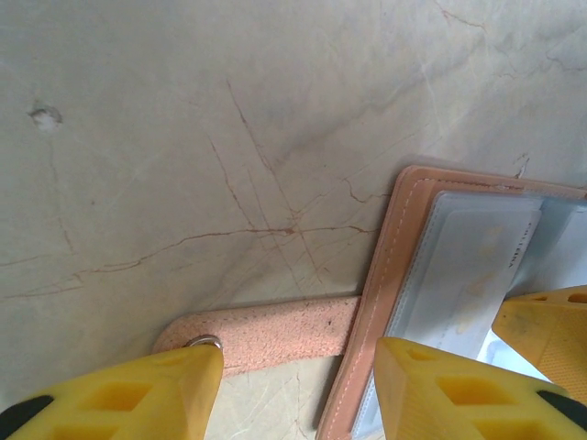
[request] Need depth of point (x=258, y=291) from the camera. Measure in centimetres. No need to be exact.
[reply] Point (x=258, y=291) sits about 9 centimetres away.
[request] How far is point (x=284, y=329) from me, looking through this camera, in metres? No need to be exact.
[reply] The depth is 0.10 metres.
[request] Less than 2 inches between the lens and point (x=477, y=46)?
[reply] no
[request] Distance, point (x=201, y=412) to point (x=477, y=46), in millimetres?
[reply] I get 115 millimetres.
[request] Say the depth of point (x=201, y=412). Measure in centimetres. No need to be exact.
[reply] I'd say 9 centimetres.
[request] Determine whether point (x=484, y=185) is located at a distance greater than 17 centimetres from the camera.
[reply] no
